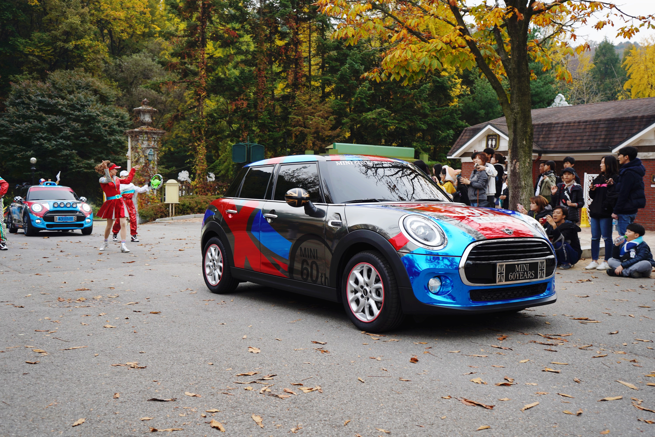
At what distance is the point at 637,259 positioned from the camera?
29.1ft

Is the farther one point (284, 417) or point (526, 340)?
point (526, 340)

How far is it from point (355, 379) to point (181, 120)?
4488 centimetres

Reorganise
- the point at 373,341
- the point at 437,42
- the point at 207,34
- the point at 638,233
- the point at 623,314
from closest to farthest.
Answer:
1. the point at 373,341
2. the point at 623,314
3. the point at 638,233
4. the point at 437,42
5. the point at 207,34

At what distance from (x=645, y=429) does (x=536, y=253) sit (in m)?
2.32

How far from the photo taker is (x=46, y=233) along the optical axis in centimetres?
1934

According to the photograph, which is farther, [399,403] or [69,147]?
[69,147]

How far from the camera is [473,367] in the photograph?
423 centimetres

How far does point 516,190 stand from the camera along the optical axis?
11648 millimetres

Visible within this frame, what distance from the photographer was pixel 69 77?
133ft

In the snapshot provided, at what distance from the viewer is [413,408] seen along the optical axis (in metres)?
3.44

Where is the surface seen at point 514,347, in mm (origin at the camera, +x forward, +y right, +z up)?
(4797, 1599, -1099)

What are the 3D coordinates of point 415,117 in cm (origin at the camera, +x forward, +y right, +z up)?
(3812, 599, 686)

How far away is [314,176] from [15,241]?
1327 cm

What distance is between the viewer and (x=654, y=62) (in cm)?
4916

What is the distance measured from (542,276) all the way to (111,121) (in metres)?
40.3

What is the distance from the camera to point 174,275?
9.27 meters

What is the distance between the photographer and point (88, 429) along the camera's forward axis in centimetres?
314

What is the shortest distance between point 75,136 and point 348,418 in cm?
4095

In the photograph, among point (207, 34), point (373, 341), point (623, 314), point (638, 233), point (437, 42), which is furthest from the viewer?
point (207, 34)

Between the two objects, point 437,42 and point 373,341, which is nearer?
point 373,341

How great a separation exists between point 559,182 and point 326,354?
8112mm

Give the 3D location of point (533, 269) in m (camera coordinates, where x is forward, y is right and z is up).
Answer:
(5.22, 1.92, -0.47)
